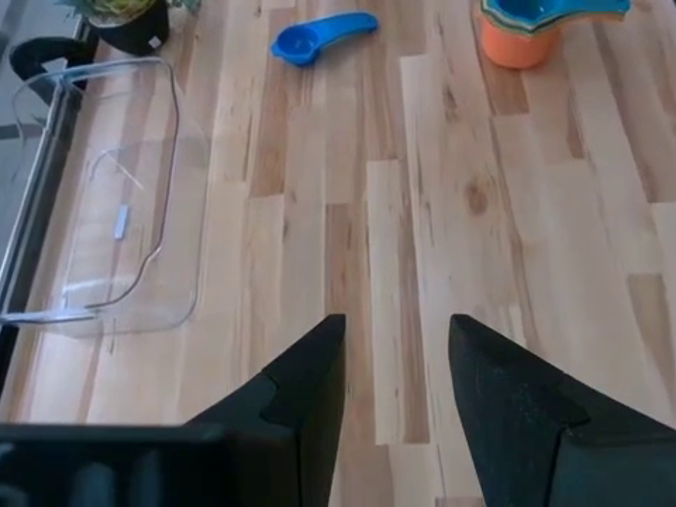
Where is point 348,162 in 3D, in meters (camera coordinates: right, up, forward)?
(0.012, 0.098, 0.493)

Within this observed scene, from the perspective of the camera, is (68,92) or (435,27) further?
(68,92)

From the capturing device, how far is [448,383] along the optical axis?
383 mm

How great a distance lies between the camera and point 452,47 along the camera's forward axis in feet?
1.747

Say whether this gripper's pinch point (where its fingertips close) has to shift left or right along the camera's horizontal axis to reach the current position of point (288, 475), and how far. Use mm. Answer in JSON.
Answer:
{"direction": "left", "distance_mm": 22}

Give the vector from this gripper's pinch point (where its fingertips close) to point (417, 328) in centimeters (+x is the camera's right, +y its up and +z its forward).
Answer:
(5.6, -4.8, 29.8)

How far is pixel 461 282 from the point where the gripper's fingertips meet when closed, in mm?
323

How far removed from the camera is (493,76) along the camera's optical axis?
505 mm

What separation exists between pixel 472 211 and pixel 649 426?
0.400 metres

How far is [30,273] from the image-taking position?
0.504m

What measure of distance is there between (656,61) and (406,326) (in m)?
0.402

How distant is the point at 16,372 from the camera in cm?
46.2

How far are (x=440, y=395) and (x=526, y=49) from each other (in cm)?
36.6

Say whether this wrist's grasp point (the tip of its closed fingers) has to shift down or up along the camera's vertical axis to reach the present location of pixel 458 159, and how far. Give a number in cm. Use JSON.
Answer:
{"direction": "up", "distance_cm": 11.7}

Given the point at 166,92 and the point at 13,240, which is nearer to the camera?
the point at 13,240

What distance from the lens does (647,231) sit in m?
0.402

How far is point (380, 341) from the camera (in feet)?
1.339

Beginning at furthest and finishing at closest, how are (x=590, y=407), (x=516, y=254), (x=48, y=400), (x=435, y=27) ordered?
(x=435, y=27) → (x=48, y=400) → (x=516, y=254) → (x=590, y=407)

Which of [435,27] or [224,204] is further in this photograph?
[435,27]

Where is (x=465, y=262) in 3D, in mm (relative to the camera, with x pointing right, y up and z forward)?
(120, -9, 423)

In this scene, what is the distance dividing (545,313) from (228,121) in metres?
0.405

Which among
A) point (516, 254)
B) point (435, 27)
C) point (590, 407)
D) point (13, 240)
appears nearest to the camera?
point (590, 407)

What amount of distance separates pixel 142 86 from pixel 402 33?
334 millimetres

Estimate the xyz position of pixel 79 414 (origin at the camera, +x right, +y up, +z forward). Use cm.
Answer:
(-23.9, -15.0, 43.3)

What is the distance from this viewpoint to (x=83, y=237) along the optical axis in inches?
20.25

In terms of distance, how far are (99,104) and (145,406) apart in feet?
1.281

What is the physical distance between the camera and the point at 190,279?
1.540 ft
